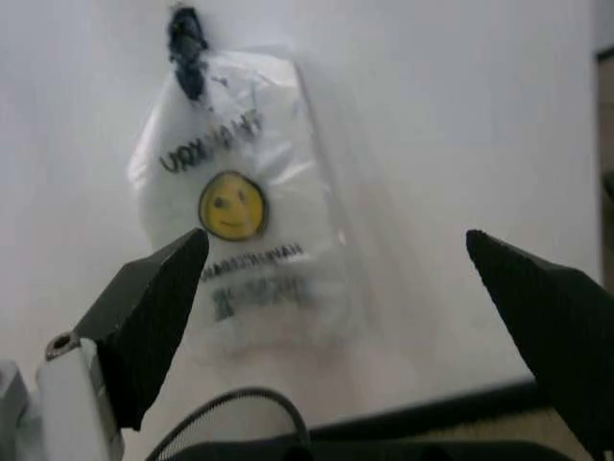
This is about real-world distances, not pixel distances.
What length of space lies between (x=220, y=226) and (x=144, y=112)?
0.177 m

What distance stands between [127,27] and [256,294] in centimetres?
36.5

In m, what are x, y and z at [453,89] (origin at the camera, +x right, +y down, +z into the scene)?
(0.207, -0.146, 0.426)

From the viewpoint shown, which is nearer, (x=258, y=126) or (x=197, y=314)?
(x=258, y=126)

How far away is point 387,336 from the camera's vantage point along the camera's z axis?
535 millimetres

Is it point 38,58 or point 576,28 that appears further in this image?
point 38,58

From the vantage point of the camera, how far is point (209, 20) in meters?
0.442

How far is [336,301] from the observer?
43.0 cm

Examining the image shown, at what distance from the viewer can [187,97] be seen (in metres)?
0.458

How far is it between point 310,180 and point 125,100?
1.046ft

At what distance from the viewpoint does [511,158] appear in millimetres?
439

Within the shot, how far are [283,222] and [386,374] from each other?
0.292 meters

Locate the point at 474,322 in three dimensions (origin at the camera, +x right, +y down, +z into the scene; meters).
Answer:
(0.282, 0.113, 0.508)

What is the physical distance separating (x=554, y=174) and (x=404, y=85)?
236 millimetres

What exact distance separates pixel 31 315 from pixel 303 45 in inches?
26.43

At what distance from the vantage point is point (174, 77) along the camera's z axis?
0.462 meters

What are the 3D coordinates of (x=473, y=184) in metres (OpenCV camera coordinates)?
(0.251, -0.051, 0.455)

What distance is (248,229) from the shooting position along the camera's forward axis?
482mm

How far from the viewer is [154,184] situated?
0.491m

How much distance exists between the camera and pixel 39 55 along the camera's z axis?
487 mm
